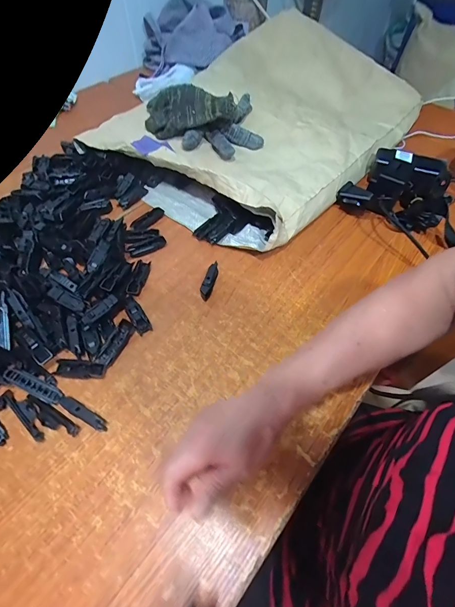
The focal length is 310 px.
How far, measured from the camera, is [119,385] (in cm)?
40.9

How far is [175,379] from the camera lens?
1.361 ft

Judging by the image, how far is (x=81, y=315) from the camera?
44.8cm

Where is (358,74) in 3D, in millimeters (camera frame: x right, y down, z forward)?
(337, -588, 803)

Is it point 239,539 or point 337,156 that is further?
point 337,156

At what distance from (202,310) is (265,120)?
0.443 m

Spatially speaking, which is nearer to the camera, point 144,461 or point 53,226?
point 144,461

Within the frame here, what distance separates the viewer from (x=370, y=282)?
508 millimetres

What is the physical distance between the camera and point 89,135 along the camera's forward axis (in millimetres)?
628

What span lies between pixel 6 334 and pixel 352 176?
0.644 meters

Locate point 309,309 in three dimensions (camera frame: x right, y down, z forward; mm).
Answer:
(124, 9, 473)

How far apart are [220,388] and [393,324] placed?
0.721ft

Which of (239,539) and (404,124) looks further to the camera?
(404,124)

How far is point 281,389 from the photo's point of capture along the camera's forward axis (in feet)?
0.988

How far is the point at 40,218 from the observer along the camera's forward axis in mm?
531

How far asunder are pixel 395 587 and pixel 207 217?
1.726 feet

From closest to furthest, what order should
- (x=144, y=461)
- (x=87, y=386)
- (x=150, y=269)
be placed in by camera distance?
(x=144, y=461), (x=87, y=386), (x=150, y=269)

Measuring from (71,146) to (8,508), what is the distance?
659 millimetres

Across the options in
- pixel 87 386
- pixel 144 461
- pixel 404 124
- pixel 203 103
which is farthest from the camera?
pixel 404 124

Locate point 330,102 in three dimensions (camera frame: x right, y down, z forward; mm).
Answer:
(256, -498, 775)

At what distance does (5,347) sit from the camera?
409 millimetres

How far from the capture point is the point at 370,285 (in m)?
0.505

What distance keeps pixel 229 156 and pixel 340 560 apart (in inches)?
24.45
